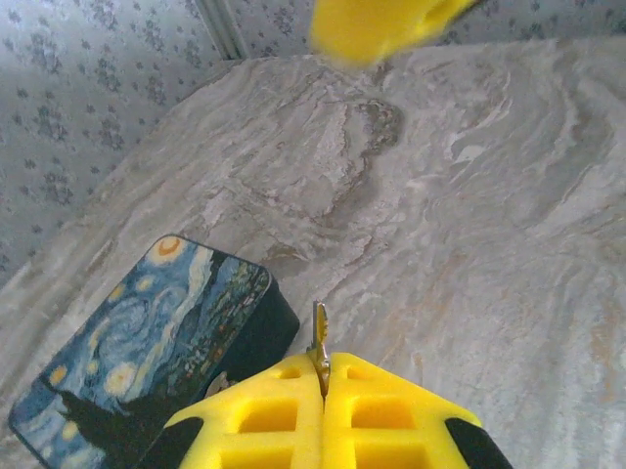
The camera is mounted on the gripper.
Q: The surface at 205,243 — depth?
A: 426 millimeters.
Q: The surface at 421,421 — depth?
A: 63 millimeters.
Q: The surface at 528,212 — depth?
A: 338 millimeters.
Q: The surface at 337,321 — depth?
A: 323 millimeters.
